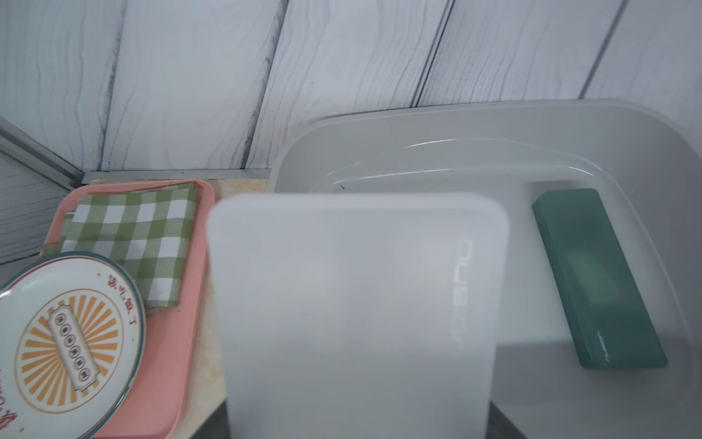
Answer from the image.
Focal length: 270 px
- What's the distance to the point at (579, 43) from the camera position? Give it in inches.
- 10.8 in
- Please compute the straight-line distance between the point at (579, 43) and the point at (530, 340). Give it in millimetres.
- 282 mm
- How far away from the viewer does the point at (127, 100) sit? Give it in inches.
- 12.5 in
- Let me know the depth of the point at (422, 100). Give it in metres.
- 0.318 m
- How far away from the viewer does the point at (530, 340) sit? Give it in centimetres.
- 28.4 cm
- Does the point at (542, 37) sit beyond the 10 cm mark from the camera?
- Yes
